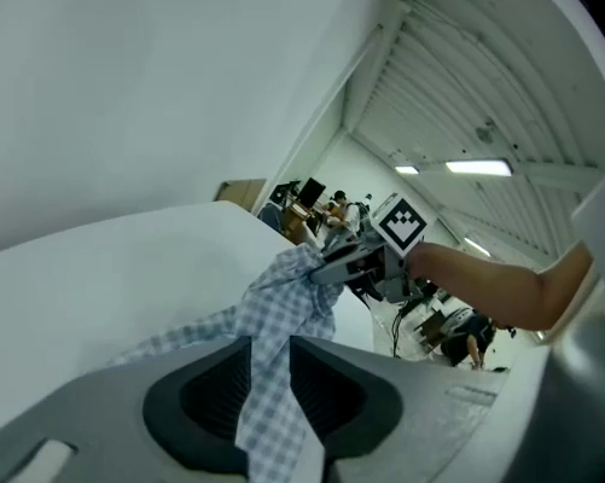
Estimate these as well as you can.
Prompt: Tell me the distance between the camera and point [353, 181]. Answer in inches. Just the number.
Response: 192.7

Prompt: I'd like the distance from the camera to point [393, 134]. Answer in inches. Just the number.
Response: 136.5

Prompt: What's the range from the camera to point [133, 336], in inches? Just the number.
Response: 5.8

Prompt: Which lies at the greater depth: point [110, 185] or point [362, 120]?
Response: point [362, 120]

Prompt: In this picture, how far from the camera is point [141, 297], in inches? Just the number.
Response: 7.5

Prompt: does the camera sit more than 30 inches from point [228, 228]
Response: No.

Prompt: dist point [393, 134] to point [362, 120], in inches? Just the number.
Response: 30.4

